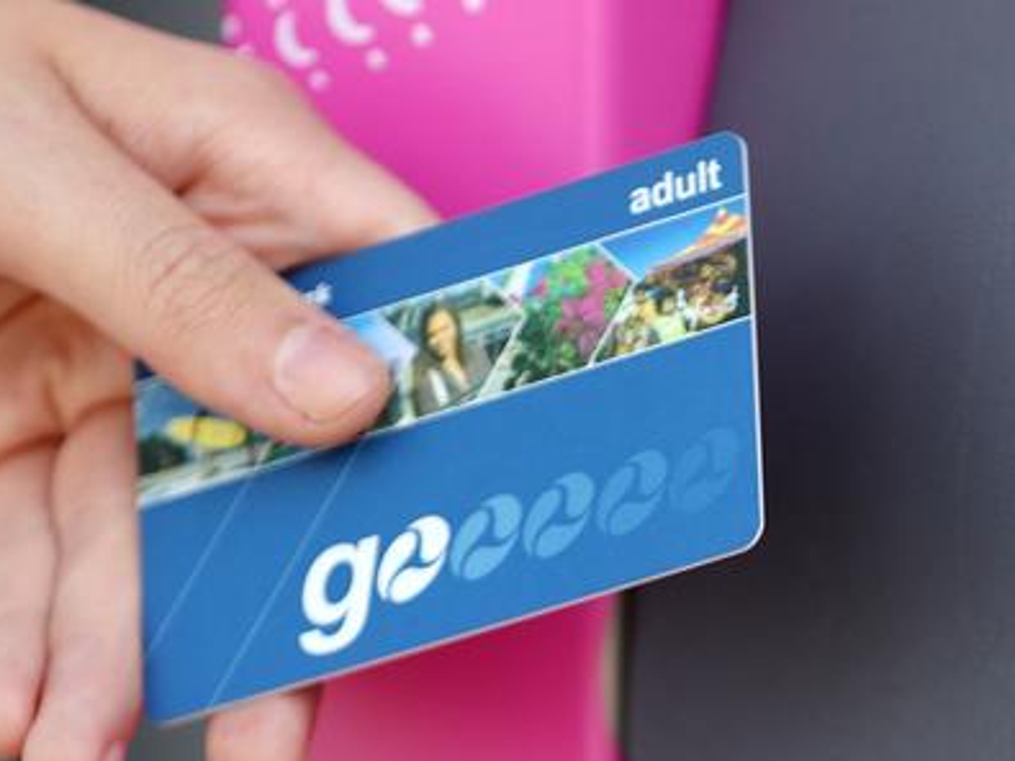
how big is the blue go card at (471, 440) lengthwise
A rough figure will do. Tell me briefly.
Somewhere around 96 millimetres.
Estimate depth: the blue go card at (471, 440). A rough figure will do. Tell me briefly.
The camera is 435 millimetres from the blue go card at (471, 440).
